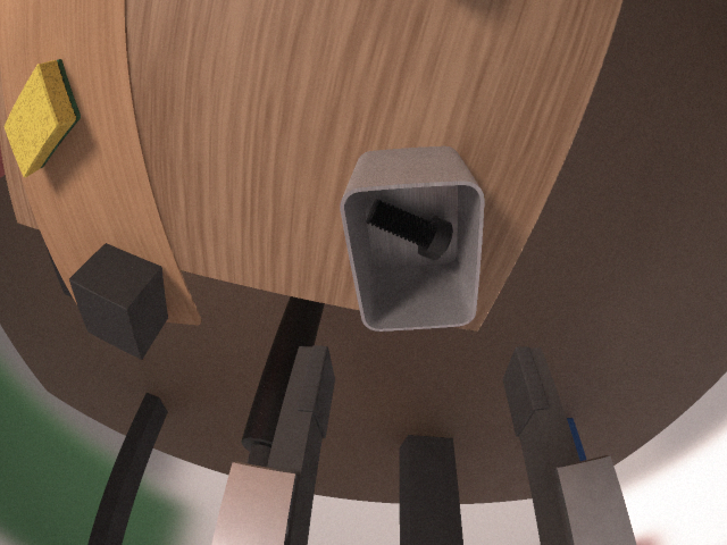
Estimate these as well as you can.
How far back from the lens is the box at column 120, row 299? A rough figure will do.
Answer:
0.24 m
Check if the spot at pixel column 267, row 2 is closer to camera than the bin at column 394, row 260.
Answer:
Yes
the depth at the bolt at column 412, row 228? A rough figure will do.
Answer:
0.22 m
Is the spot at pixel column 456, row 210 farther from the camera than the spot at pixel column 260, row 270?
Answer:
No
